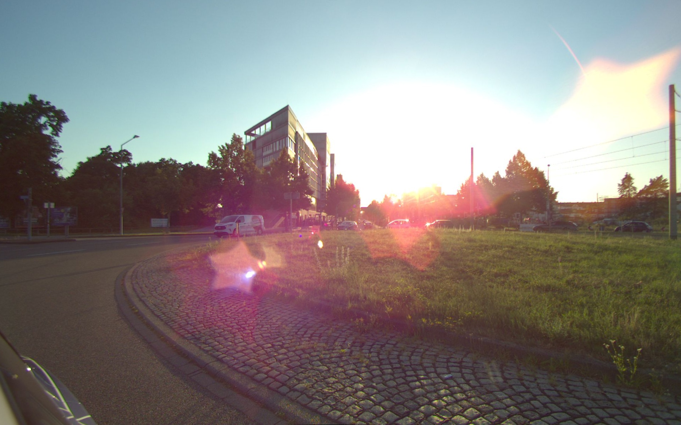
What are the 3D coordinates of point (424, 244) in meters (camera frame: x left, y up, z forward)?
(-3.54, -1.28, 14.10)

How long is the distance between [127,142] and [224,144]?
14910 millimetres

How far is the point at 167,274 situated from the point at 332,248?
6.10 meters

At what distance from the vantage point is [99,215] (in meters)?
50.8

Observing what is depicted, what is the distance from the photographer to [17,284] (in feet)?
27.1

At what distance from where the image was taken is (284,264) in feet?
30.4

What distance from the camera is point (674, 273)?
22.6 feet

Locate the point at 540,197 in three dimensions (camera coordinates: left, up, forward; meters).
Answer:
(-37.02, 2.51, 63.90)

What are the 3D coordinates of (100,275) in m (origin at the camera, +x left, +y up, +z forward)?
(6.13, -1.64, 9.24)

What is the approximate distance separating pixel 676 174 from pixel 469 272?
790 inches

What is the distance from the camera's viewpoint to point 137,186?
244 ft

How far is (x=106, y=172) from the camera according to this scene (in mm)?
62099

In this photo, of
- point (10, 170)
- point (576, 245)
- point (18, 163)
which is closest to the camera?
point (576, 245)

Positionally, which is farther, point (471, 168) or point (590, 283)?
point (471, 168)

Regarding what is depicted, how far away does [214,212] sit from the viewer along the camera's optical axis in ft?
152

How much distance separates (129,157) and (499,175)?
7362 centimetres

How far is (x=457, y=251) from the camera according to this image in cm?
1133

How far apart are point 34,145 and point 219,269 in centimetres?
4294

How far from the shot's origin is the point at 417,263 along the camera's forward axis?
850cm

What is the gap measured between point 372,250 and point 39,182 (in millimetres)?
43172

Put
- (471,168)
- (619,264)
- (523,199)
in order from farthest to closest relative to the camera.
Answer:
(523,199) > (471,168) > (619,264)

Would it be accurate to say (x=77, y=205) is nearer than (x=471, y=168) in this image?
No

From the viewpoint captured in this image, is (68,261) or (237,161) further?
(237,161)
